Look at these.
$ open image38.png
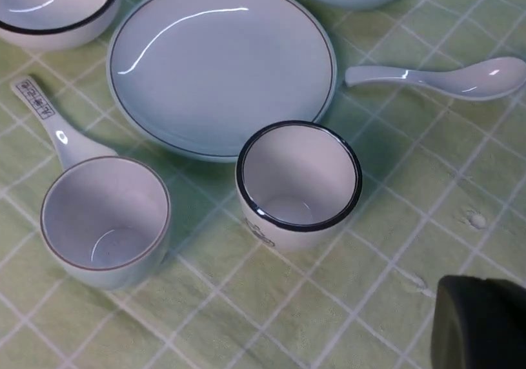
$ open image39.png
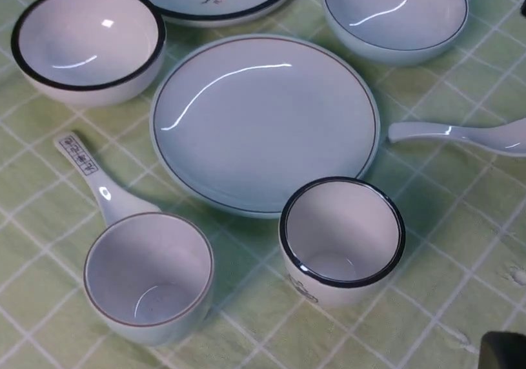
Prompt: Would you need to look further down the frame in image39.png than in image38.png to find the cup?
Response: yes

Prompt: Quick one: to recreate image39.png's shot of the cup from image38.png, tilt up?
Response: yes

